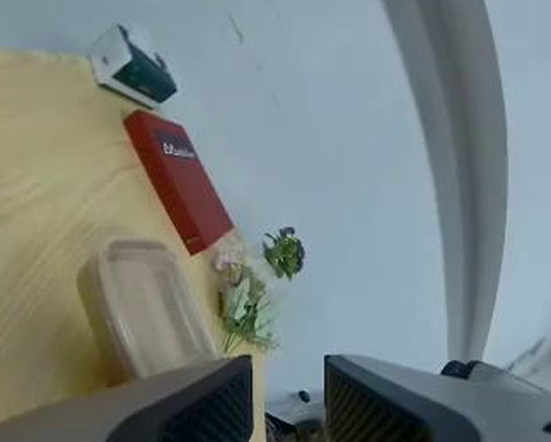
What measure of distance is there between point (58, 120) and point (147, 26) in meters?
0.364

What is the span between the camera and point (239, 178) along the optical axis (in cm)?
64.5

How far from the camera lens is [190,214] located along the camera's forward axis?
390mm

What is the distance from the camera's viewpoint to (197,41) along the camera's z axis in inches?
19.02

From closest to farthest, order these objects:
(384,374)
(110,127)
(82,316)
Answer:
(384,374)
(82,316)
(110,127)

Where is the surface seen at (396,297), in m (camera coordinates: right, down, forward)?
(0.492, 0.311, 0.959)

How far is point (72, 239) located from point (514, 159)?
36.05 inches

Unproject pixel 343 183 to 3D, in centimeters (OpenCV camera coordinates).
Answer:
(18.7, -10.4, 69.0)

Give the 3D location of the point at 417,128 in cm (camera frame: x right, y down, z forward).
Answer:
(38.8, -25.8, 63.7)

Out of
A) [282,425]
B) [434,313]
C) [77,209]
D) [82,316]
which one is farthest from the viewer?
[282,425]

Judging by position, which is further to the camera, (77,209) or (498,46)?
(498,46)

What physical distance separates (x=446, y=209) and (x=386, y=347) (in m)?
0.771

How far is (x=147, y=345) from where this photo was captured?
0.230 metres

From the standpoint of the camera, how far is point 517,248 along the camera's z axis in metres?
0.714

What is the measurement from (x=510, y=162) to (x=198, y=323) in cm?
81.7

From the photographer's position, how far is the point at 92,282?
0.181 meters

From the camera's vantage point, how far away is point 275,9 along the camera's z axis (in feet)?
1.542

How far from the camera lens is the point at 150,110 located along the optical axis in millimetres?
484

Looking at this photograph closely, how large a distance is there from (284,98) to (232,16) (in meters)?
0.212

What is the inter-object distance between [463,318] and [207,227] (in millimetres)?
1444

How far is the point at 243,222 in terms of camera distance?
2.320 ft

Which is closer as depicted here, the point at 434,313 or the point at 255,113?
the point at 255,113

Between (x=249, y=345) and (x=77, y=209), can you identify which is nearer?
(x=77, y=209)
